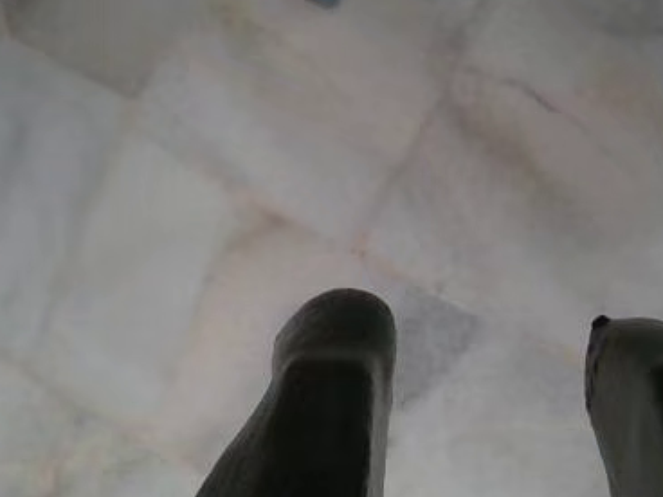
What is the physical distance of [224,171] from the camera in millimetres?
749

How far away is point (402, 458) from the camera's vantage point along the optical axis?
0.668m

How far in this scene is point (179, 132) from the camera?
772 mm

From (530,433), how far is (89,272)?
0.469 m

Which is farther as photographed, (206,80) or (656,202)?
(206,80)

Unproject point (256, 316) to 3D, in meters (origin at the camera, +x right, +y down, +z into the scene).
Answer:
(-0.071, 0.066, 0.722)

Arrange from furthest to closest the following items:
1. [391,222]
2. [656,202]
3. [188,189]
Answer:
[188,189], [391,222], [656,202]

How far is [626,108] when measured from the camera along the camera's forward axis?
0.644 meters

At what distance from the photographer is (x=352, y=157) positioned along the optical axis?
0.712 m

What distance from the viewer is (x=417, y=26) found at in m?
0.708

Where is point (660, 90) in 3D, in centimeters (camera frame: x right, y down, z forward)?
(29.9, -14.4, 63.7)

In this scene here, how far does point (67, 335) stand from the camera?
781 millimetres

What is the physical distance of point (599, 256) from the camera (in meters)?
0.637

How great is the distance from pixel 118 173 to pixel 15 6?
0.257m

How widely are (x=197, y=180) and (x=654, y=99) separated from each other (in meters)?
0.448

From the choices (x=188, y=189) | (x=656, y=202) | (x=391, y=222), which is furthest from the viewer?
(x=188, y=189)

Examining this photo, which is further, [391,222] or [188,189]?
[188,189]

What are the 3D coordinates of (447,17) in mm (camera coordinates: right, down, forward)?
(112, -223, 700)

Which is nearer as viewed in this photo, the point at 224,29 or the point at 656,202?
the point at 656,202

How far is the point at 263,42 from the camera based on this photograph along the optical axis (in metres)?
0.754

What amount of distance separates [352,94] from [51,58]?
35.8cm

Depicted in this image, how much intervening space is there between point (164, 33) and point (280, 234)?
257mm

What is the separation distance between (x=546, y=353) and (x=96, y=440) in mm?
451
